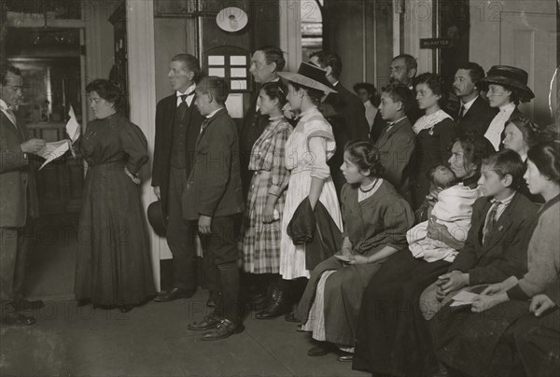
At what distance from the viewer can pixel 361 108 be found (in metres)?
4.92

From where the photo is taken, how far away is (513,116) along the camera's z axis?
411 cm

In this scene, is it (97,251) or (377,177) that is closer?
(377,177)

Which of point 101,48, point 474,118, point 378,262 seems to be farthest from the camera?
point 101,48

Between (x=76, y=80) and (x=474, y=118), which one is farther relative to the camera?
(x=76, y=80)

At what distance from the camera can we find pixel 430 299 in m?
3.43

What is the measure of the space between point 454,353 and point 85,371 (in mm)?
2000

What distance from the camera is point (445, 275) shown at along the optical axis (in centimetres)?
341

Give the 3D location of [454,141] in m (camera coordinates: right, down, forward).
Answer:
(0.99, -0.27, 3.86)

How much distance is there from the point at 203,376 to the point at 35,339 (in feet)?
4.37

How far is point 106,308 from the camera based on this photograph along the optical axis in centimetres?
501

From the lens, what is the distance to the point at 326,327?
3.80 meters

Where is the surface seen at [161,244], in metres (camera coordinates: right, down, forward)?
(-0.95, 0.45, 5.48)

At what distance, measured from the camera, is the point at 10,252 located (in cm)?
471

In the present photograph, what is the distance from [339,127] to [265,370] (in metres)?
1.88

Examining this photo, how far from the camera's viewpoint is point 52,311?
195 inches

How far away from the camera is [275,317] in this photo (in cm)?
474

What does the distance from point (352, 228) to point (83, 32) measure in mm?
6348

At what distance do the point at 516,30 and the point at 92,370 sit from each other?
13.3 feet

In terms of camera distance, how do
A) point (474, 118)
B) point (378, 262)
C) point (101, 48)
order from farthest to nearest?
point (101, 48)
point (474, 118)
point (378, 262)

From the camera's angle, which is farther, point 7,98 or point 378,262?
point 7,98

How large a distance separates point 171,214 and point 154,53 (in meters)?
1.28

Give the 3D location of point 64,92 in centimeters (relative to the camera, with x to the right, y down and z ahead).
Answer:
(-304, -135, 959)
